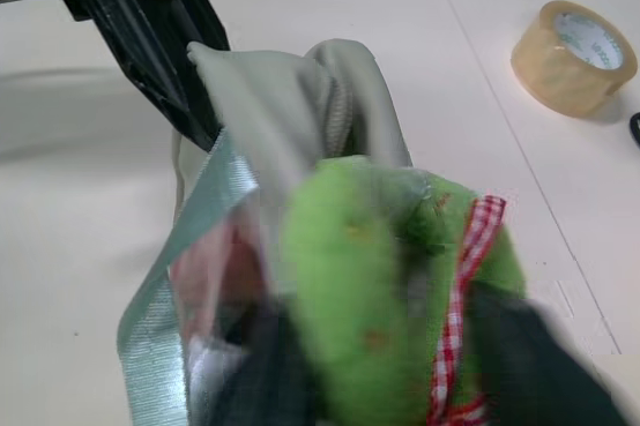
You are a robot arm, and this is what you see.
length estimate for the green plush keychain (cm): 4.9
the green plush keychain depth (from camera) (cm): 8.0
